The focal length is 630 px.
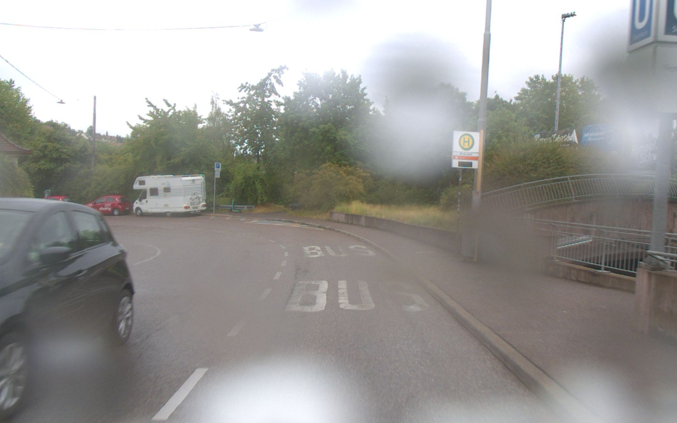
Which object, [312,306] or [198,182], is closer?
[312,306]

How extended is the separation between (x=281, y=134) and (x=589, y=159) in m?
34.3

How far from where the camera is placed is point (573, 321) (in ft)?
26.6

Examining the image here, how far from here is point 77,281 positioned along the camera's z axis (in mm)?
5871

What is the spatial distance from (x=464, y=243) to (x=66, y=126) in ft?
165

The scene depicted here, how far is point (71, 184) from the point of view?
186 ft

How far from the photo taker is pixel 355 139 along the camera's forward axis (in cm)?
4505

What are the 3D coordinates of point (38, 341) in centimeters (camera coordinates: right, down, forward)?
(-234, 97, 504)

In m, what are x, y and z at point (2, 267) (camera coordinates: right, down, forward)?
(-2.57, 0.41, 4.94)

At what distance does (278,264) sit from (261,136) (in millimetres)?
36537

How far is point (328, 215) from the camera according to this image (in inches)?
1591

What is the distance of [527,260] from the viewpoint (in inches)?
594

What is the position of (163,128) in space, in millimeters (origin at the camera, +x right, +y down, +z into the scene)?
(-15763, -7139, 57418)

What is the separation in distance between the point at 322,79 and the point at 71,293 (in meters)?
41.7

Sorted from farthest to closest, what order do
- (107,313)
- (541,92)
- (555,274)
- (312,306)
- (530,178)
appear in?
1. (541,92)
2. (530,178)
3. (555,274)
4. (312,306)
5. (107,313)

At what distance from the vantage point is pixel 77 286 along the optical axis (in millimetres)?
5873

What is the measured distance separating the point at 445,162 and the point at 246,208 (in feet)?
54.9

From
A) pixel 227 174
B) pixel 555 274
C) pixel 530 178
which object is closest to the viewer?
pixel 555 274

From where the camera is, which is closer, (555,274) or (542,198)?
(555,274)

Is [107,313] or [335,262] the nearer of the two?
[107,313]

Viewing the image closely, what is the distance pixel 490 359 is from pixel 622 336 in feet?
5.74

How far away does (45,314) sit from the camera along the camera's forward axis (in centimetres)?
530

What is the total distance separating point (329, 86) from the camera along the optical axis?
151 feet
